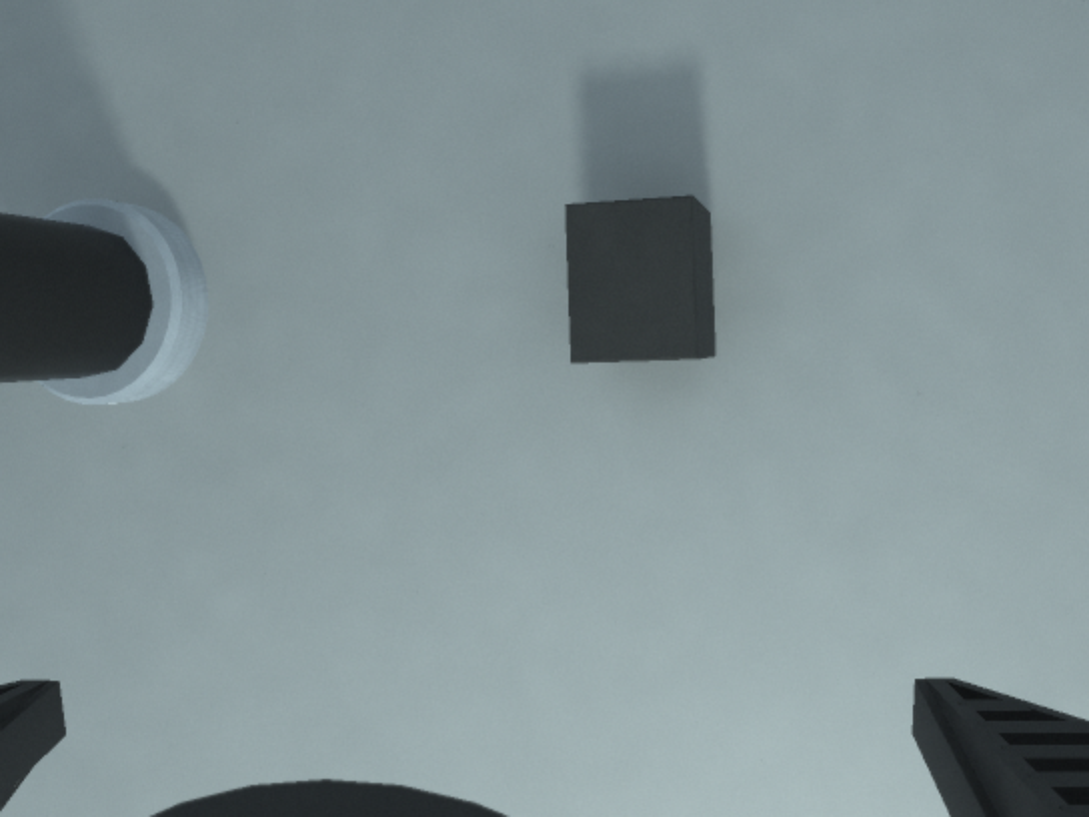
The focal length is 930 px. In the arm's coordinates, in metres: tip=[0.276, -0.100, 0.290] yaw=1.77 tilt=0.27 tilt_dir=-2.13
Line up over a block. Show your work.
Block: at (639, 281)
Where the gripper would land: (721, 458)
Error right in the picture ≈ -0.023 m
Error up in the picture ≈ 0.067 m
Picture right, in the arm's axes = (cos(yaw), sin(yaw)) = (cos(1.77), sin(1.77)) = (-0.198, 0.980)
Picture up, in the arm's axes = (-sin(yaw), cos(yaw)) = (-0.980, -0.198)
Move = error right · picture right + error up · picture up = -0.023 · (-0.198, 0.980) + 0.067 · (-0.980, -0.198) = (-0.061, -0.036) m
Goal = tip + move = (0.276, -0.100) + (-0.061, -0.036) = (0.215, -0.136) m
Length of the move = √((-0.061)² + (-0.036)²) = 0.071 m
Already lined up (within 0.02 m)? 0.071 ≥ 0.02, so no
